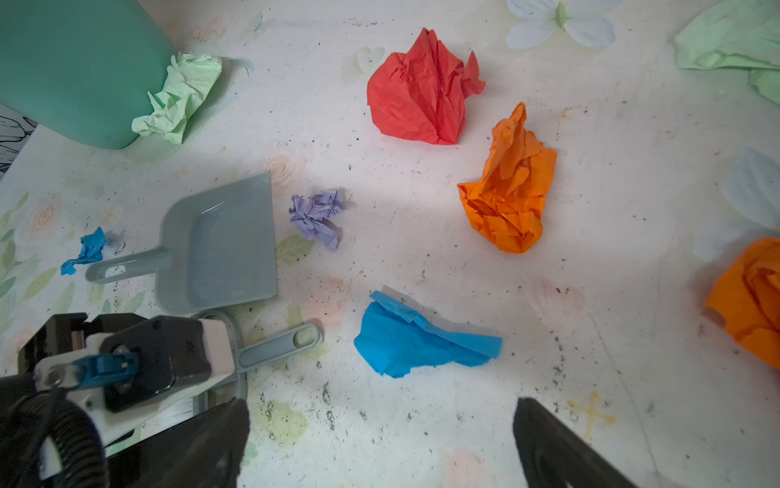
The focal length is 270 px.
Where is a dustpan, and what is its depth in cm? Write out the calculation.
Position in the image: (212, 261)
Opposite edges: (85, 272), (273, 233)
Apparent span = sqrt((273 - 85)**2 + (272 - 233)**2) = 192 px
Real span ~ 19.1 cm
Distance = focal length * real span / apparent span = 270 * 19.1 / 192 = 26.9 cm
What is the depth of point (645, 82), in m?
0.215
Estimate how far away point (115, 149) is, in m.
0.387
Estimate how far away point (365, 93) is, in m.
0.291
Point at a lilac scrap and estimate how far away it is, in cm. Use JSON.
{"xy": [310, 210], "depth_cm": 23.9}
